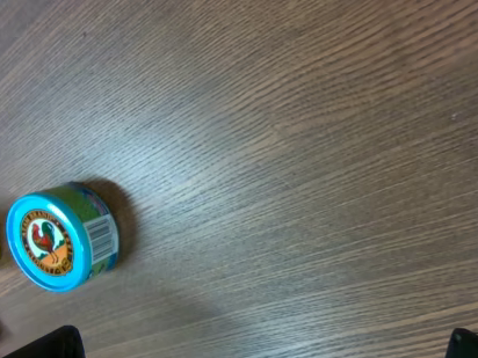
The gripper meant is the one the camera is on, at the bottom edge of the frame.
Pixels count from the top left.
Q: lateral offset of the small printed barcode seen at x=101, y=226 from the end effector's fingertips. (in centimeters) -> Looks like 11.2 cm to the left.
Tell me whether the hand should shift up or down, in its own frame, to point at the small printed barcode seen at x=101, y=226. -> Move the gripper down.
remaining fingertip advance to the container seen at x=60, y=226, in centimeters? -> Roughly 14.7 cm.
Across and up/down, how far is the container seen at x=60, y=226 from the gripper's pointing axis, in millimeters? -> Move the gripper 135 mm to the left and 43 mm down.
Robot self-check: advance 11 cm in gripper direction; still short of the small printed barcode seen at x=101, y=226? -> yes
